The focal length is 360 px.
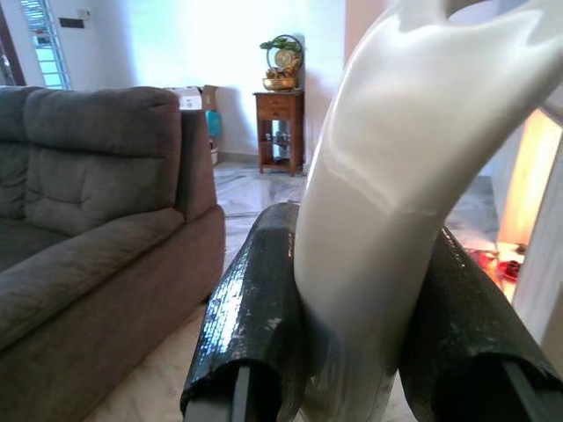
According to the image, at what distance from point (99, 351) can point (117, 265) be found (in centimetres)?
24.0

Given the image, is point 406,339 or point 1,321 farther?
point 1,321

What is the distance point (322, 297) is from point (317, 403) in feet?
0.093

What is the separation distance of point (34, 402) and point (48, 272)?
0.309 metres

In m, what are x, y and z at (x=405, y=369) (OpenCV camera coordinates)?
(0.021, 0.027, 0.059)

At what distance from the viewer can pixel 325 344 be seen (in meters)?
0.061

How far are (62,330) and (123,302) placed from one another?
166 mm

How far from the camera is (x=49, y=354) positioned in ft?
2.823

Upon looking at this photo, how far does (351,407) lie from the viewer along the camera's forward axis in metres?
0.068

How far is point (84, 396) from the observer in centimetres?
96.4

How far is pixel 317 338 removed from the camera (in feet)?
0.202

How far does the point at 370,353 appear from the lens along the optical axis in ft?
0.200

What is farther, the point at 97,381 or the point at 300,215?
the point at 97,381

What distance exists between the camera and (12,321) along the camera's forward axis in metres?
0.811

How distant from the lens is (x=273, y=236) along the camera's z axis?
6.8cm

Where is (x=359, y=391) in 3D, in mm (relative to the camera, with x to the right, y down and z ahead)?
(14, 34, 66)

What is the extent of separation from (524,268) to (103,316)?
55.82 inches

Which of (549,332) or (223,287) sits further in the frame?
(549,332)

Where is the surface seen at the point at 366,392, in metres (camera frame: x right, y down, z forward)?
(0.016, 0.035, 0.067)

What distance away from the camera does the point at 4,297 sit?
32.64 inches
